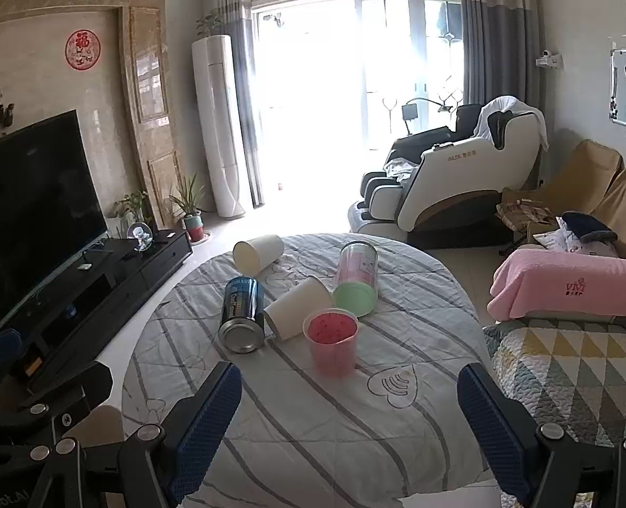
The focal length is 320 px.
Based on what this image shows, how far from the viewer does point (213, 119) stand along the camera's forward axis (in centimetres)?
257.6

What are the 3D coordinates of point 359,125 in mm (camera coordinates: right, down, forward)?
(416, -1242, 2924)

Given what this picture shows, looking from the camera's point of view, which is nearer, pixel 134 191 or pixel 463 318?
pixel 463 318

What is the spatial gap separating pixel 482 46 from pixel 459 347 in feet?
8.77

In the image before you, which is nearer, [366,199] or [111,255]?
[111,255]

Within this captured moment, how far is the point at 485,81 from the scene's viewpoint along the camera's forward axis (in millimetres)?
2097

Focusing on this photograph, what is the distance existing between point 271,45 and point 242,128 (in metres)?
1.01

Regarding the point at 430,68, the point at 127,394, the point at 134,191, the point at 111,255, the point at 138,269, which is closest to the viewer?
the point at 127,394

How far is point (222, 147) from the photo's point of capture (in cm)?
271.0

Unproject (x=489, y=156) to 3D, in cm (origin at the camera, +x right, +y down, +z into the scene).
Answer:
(104.2, -61.6, 168.8)

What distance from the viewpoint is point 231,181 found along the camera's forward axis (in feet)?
9.39

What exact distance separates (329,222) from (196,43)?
78.35 inches

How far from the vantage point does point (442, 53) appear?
2.35m

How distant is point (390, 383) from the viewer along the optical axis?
1.166ft

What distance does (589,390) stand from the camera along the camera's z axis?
1.864ft

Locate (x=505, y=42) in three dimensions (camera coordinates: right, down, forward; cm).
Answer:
(148.1, -179.3, 186.3)

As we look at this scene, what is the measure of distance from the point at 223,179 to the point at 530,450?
300.9cm

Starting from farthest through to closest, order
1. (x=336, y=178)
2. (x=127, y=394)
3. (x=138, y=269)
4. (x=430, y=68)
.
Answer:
1. (x=336, y=178)
2. (x=430, y=68)
3. (x=138, y=269)
4. (x=127, y=394)

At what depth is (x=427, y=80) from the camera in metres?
2.50

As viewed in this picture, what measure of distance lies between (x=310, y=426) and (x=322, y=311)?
0.14 m

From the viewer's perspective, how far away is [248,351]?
43.1 cm

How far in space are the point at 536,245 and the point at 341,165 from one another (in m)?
2.31

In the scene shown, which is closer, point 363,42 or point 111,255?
point 111,255
